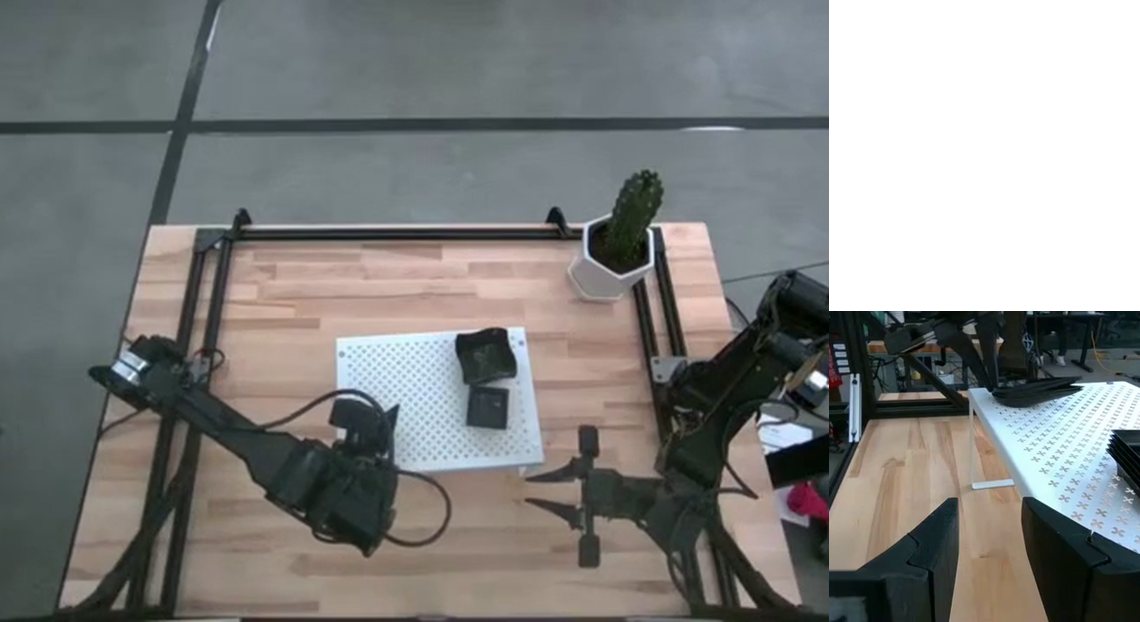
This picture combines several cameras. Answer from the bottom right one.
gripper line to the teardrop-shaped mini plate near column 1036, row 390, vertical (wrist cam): Up: 2.5 cm.
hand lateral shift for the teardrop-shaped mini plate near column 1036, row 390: Right: 5.9 cm.
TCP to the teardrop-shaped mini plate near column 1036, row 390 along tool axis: 21.2 cm.
